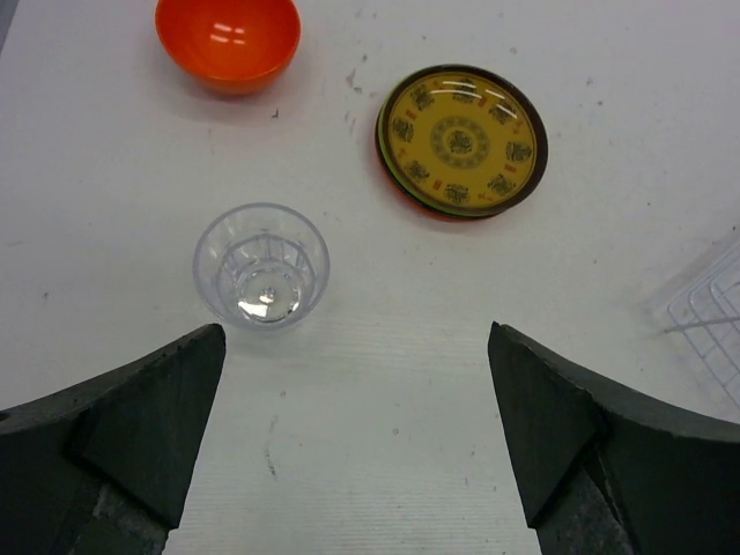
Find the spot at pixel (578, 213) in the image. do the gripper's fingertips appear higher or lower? Lower
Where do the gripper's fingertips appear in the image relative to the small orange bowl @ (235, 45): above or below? Below
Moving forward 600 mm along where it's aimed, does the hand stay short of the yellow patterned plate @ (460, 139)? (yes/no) No
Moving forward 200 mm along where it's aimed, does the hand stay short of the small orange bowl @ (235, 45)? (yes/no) Yes
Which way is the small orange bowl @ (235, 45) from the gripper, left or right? Left
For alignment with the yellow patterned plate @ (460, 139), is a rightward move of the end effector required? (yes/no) Yes
